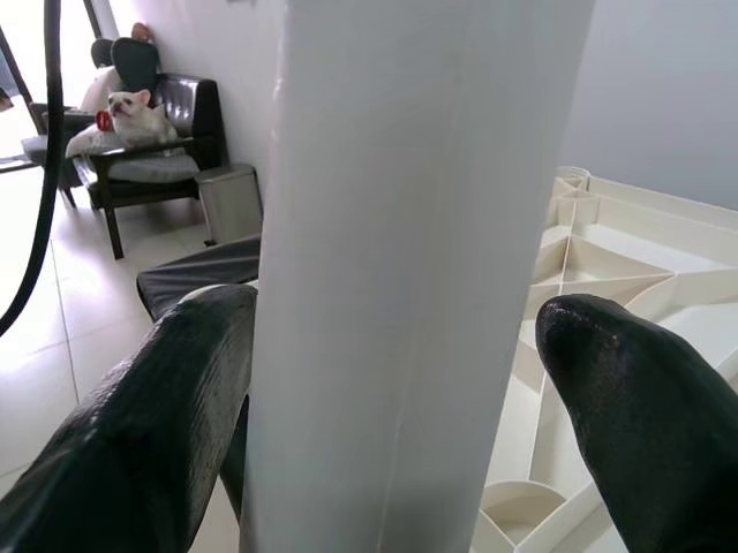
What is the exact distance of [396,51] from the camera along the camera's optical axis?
6.0 centimetres

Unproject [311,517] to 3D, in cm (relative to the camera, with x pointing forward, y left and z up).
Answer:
(7.2, 0.9, -3.9)

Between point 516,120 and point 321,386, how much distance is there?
47 mm

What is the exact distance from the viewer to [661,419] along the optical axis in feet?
0.215

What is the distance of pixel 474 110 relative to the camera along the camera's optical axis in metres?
0.062

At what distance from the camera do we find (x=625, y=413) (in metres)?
0.072

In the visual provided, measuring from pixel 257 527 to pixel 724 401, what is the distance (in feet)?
0.238

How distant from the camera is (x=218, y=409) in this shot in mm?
72

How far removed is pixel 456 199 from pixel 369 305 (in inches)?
0.74

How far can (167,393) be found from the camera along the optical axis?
0.061m

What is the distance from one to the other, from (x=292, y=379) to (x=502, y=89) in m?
0.051

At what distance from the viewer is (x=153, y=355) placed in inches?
2.62

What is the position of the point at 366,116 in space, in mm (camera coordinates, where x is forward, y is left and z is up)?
(61, 0, 20)

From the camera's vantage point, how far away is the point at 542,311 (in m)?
0.095

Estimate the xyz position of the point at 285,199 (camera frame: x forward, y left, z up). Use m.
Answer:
(0.068, 0.012, 0.010)

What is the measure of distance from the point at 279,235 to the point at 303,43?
0.027m

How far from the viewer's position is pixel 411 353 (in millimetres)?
68

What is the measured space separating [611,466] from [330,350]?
49mm
